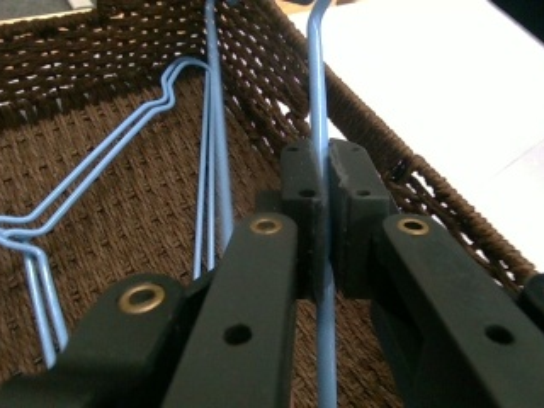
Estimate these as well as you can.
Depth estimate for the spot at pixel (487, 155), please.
390 mm
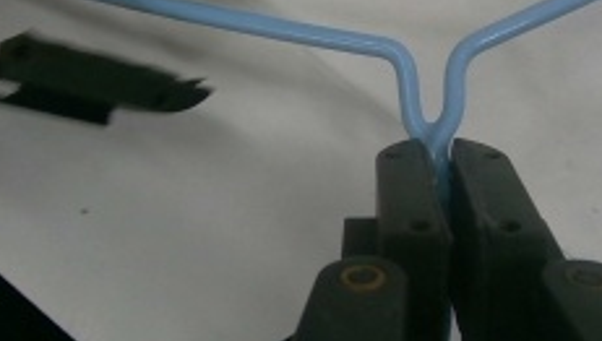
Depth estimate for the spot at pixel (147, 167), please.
169 mm
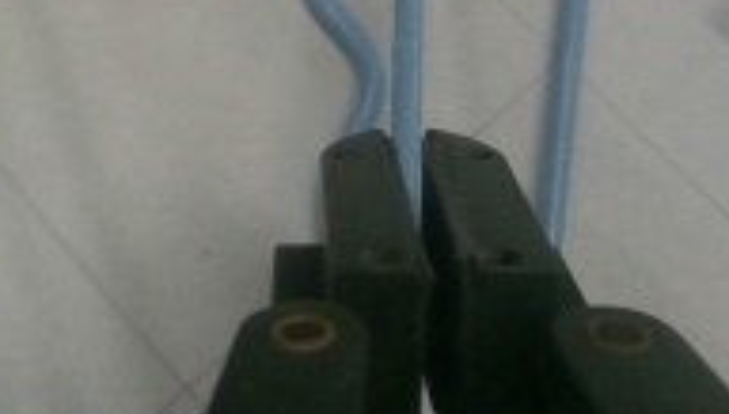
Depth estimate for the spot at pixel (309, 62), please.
151 mm
